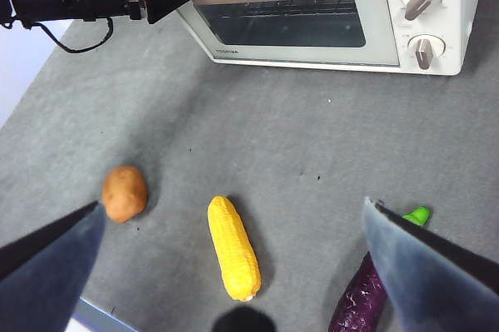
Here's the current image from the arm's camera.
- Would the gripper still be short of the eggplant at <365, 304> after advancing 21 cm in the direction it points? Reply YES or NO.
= NO.
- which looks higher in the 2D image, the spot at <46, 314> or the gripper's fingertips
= The gripper's fingertips.
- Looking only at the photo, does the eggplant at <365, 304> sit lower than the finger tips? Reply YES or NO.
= YES.
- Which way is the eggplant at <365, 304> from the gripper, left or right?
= right
